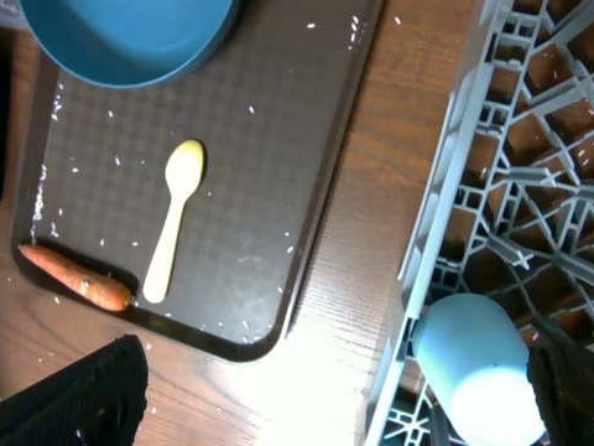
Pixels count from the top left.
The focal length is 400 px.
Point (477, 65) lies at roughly 22.6 centimeters from the camera.
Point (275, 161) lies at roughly 35.9 centimeters from the camera.
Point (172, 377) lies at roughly 41.6 centimeters from the camera.
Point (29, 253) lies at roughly 42.5 centimeters from the camera.
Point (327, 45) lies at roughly 33.5 centimeters from the camera.
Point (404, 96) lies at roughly 32.6 centimeters from the camera.
